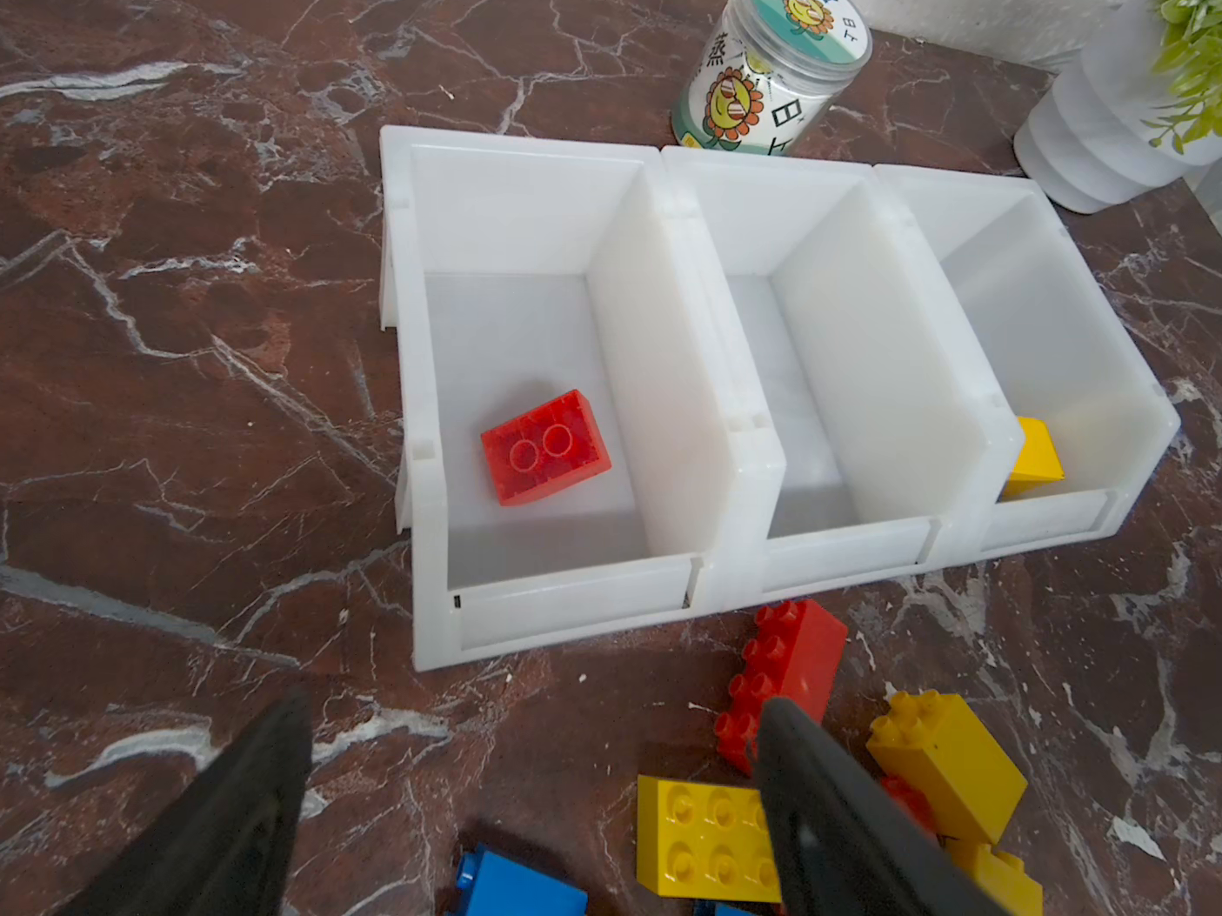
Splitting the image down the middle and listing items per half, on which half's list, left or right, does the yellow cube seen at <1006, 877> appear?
right
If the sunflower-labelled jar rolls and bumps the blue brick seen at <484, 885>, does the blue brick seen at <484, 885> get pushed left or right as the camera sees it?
left
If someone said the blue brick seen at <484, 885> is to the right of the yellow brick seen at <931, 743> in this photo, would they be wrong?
yes
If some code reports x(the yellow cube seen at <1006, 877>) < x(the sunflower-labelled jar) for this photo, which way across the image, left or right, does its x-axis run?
left
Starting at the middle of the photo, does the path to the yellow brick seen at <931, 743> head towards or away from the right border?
towards
